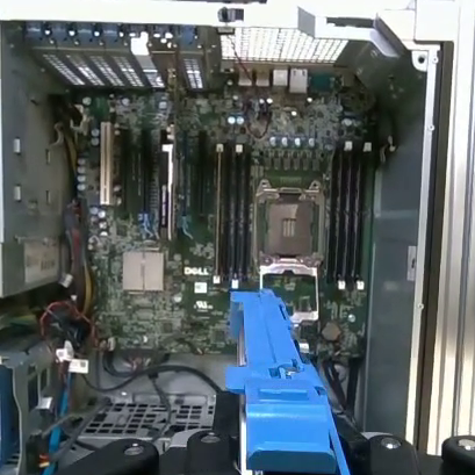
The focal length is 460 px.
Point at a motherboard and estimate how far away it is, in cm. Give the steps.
Pixel: (232, 188)
Edge pixels: (89, 223), (371, 214)
Size in the image = sqrt((371 - 89)^2 + (223 - 214)^2) = 282 px
Real size ≈ 30.9 cm
Distance from the camera = focal length * real size / size in the image = 460 * 30.9 / 282 = 50.4 cm
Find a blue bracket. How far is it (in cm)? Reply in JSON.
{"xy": [293, 433], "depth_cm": 11.0}
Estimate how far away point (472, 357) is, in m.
0.551
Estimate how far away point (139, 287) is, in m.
0.504
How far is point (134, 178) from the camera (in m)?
0.497
